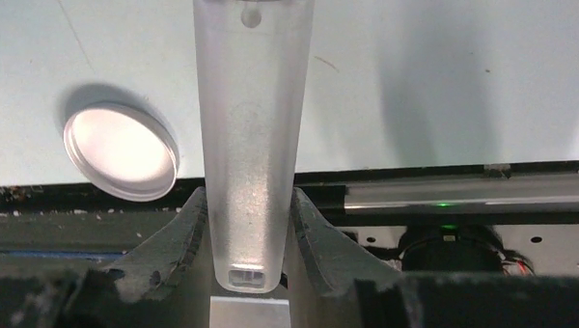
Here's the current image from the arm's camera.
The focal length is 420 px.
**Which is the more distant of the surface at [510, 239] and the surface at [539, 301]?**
surface at [510, 239]

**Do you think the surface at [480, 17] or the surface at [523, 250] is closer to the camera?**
surface at [480, 17]

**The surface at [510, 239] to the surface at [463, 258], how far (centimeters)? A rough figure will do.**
4

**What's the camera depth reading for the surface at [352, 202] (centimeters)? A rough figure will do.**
29

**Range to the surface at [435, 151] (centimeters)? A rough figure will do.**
25

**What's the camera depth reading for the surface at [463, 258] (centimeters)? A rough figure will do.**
27

